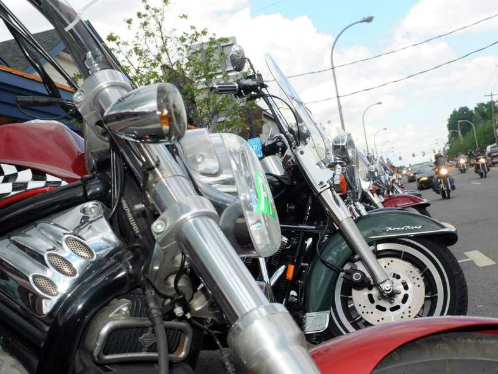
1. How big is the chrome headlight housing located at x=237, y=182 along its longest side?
about 0.26 meters
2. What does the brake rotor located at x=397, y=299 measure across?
about 0.27 meters
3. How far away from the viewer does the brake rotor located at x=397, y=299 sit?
about 3.47 meters
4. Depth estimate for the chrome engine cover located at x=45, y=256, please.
about 1.80 meters
